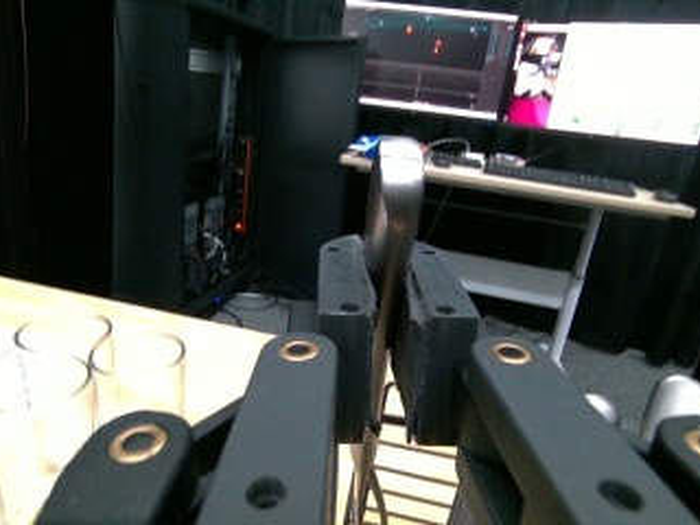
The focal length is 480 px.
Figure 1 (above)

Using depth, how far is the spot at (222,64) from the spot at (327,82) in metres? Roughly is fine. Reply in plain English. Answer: Roughly 0.5 meters.
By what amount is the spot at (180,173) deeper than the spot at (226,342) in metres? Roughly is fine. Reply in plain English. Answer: 1.0 meters behind.
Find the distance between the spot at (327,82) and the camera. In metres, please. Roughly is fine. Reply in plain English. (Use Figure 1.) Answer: It's 1.7 meters away.
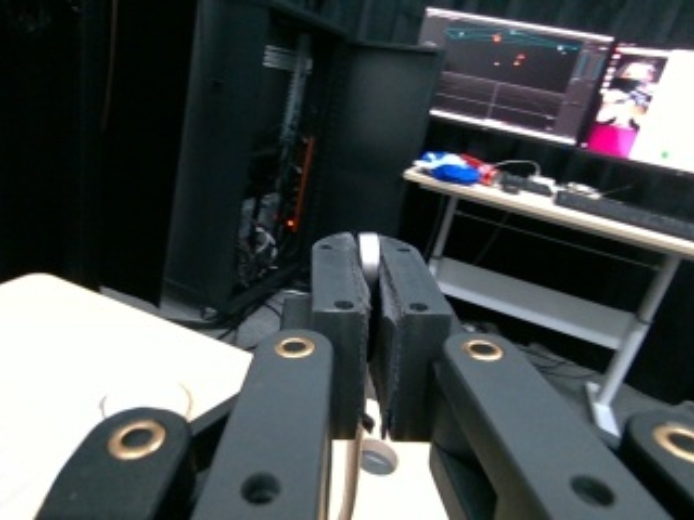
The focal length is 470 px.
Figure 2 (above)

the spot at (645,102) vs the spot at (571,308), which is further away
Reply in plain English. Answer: the spot at (571,308)
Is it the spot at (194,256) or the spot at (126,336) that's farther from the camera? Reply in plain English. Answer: The spot at (194,256) is farther.
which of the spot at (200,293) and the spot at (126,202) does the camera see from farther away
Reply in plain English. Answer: The spot at (200,293), by depth.
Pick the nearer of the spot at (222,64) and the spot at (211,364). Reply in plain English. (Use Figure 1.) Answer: The spot at (211,364) is closer.
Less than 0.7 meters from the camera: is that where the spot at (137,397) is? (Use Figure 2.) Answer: Yes.
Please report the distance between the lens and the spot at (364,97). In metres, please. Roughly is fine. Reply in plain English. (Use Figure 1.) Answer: About 1.8 meters from the camera.
